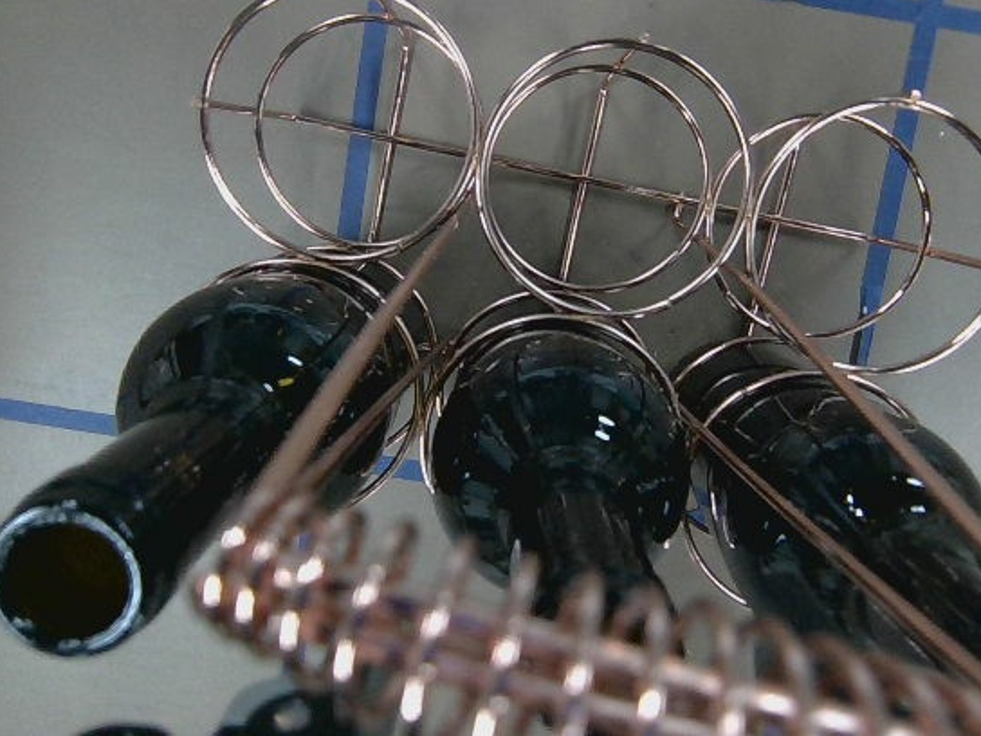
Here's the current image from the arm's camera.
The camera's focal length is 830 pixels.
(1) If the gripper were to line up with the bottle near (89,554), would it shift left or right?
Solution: Left.
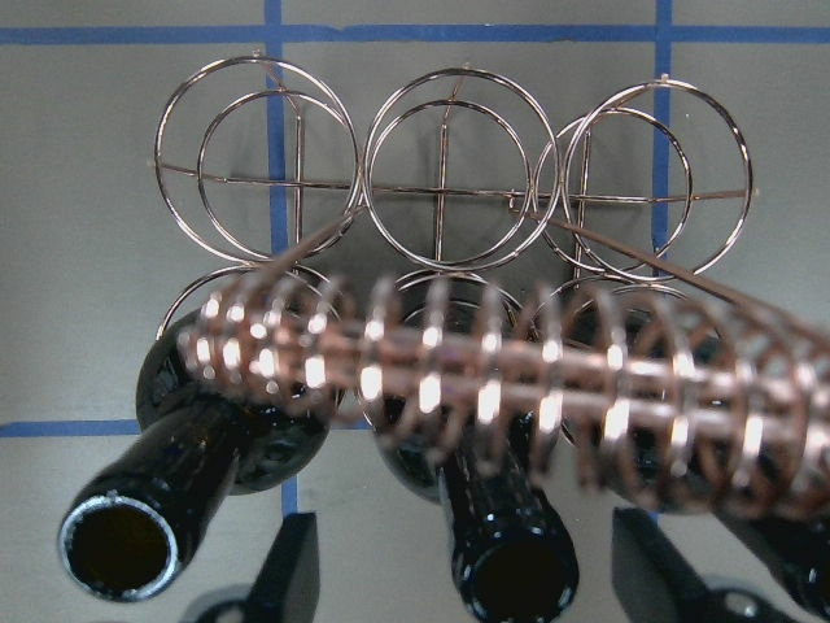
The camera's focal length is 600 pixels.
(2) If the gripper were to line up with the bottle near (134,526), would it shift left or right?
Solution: Left.
